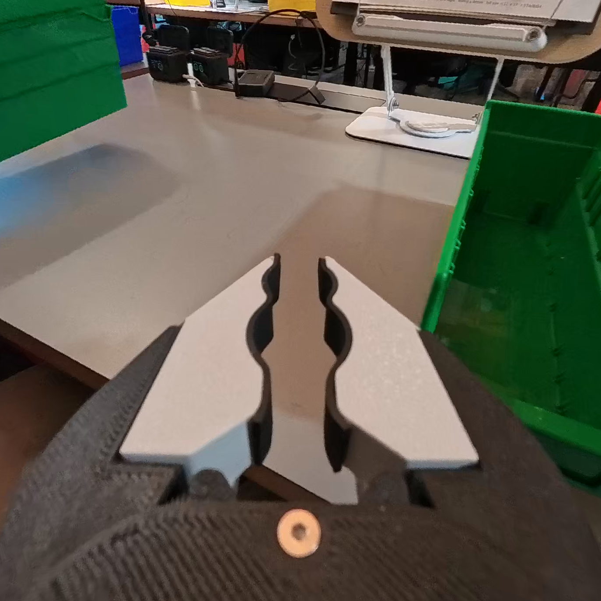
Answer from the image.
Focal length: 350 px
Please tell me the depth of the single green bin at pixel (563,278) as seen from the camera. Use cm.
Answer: That's 26.7 cm.
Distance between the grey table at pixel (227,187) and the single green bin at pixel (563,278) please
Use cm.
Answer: Close to 32.9 cm.
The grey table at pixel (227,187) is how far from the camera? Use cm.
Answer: It's 39.5 cm away.
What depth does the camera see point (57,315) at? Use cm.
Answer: I'd say 24.9 cm.
